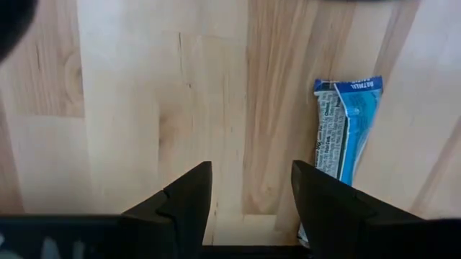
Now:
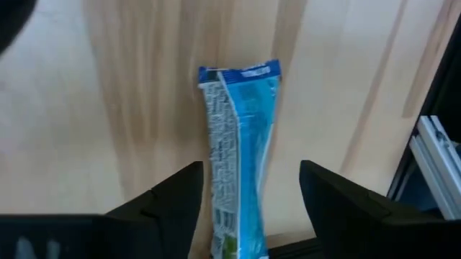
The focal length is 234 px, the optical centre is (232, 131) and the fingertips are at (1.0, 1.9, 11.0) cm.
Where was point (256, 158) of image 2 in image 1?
[356, 152]
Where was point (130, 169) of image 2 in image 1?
[252, 152]
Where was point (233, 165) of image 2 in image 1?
[337, 156]
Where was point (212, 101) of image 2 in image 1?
[325, 105]
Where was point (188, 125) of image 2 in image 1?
[299, 123]
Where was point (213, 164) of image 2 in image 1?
[318, 154]
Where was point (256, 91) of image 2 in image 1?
[363, 100]
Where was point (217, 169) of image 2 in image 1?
[322, 159]
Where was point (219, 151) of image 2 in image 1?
[326, 144]
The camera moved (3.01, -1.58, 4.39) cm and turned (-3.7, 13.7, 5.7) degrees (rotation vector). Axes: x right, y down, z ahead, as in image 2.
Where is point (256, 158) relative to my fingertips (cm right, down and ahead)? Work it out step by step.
Same point in image 1: (356, 152)
Lens distortion: small
Corrected for the turn = (356, 152) rotated by (3.7, -13.7, -5.7) degrees = (292, 127)
Disparity in x = 292 − 256 = 36 px
Pixels from centre = 292 − 232 = 60 px
Depth = (focal length × move right − pixels from centre × move ahead) ÷ disparity = (234 × 3.01 − 60 × 4.39) ÷ 36 = (704.34 − 263.4) ÷ 36 = 440.94 ÷ 36 = 12.2 cm
Right of the camera = (x − centre x) × depth ÷ focal length = (256 − 232) × 12.2 ÷ 234 = 1.3 cm
Down from the camera = (y − centre y) × depth ÷ focal length = (158 − 131) × 12.2 ÷ 234 = 1.4 cm
From the fingertips = (right, down, depth) − fingertips = (1.3, 1.4, 12.2) − (1.0, 1.9, 11.0) = (0.3, -0.5, 1.2) cm
Would closing now pinch that exact spot? maybe
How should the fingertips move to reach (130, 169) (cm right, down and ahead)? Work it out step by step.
Same point in image 1: (252, 152)
Lens distortion: small
Corrected for the turn = (252, 152) rotated by (3.7, -13.7, -5.7) degrees = (197, 138)
Disparity in x = 197 − 130 = 67 px
Pixels from centre = 197 − 232 = -35 px
Depth = (focal length × move right − pixels from centre × move ahead) ÷ disparity = (234 × 3.01 − (-35) × 4.39) ÷ 67 = (704.34 − (-153.65)) ÷ 67 = 857.99 ÷ 67 = 12.8 cm
Right of the camera = (x − centre x) × depth ÷ focal length = (130 − 232) × 12.8 ÷ 234 = -5.6 cm
Down from the camera = (y − centre y) × depth ÷ focal length = (169 − 131) × 12.8 ÷ 234 = 2.1 cm
From the fingertips = (right, down, depth) − fingertips = (-5.6, 2.1, 12.8) − (1.0, 1.9, 11.0) = (-6.6, 0.2, 1.8) cm
Would closing now pinch that exact spot? no
